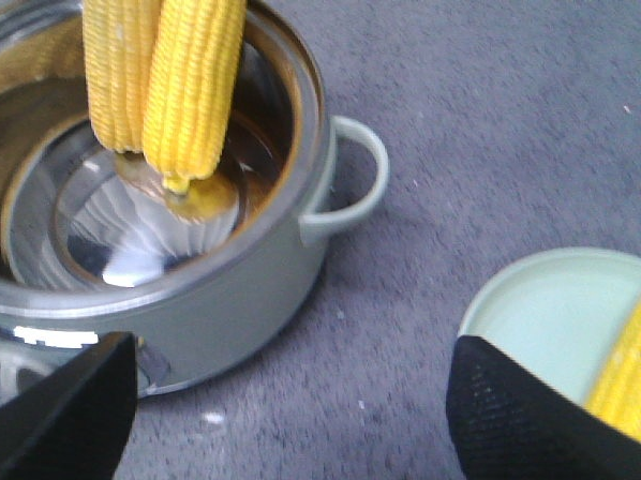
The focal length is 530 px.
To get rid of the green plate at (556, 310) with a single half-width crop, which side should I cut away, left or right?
Right

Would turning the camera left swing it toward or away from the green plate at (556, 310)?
Away from

